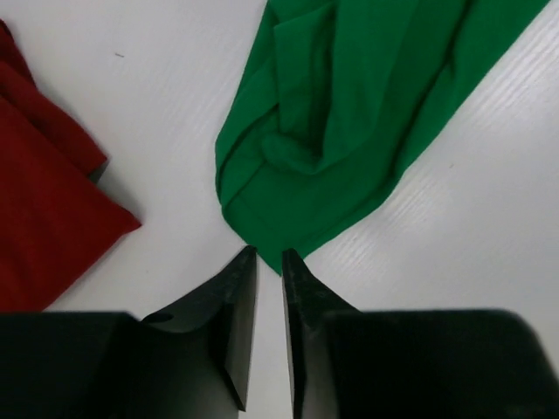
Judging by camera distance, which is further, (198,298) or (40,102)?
(40,102)

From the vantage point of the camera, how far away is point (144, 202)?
252mm

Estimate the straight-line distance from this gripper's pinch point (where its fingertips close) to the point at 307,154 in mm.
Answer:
74

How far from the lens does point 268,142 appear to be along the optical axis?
20.4 cm

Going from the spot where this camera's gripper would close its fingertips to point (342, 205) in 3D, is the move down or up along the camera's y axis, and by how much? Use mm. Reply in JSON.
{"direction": "up", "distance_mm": 22}

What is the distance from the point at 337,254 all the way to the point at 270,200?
0.203 ft

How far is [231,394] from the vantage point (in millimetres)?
81

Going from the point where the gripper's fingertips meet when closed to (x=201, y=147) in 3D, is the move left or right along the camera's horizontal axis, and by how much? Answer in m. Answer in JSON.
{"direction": "left", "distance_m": 0.050}

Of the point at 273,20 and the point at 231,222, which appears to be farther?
the point at 231,222

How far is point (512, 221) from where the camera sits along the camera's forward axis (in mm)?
224

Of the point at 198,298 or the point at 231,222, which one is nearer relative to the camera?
the point at 198,298

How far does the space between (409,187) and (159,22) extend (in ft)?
0.63

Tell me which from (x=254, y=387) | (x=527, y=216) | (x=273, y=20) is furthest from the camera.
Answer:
(x=254, y=387)

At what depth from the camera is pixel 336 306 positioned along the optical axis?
0.08 m

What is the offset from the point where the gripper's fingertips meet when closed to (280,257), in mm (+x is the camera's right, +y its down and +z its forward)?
(5, 15, 98)

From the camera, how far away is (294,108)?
0.20 metres

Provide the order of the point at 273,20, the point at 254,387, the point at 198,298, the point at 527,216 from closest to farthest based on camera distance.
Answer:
the point at 198,298 → the point at 273,20 → the point at 527,216 → the point at 254,387

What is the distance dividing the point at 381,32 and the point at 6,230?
0.816 feet

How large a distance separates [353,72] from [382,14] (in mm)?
31

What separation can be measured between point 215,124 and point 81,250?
12.6cm

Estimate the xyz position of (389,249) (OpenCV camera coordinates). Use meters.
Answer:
(0.076, 0.024, 0.240)

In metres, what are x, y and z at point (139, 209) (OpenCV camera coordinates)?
(-0.106, -0.003, 0.254)

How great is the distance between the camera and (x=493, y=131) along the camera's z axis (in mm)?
210

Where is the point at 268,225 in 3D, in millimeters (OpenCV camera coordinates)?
(-9, 8, 242)

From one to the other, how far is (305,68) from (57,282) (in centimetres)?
21.8

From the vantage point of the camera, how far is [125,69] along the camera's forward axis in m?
0.23

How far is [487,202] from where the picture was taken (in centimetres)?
22.2
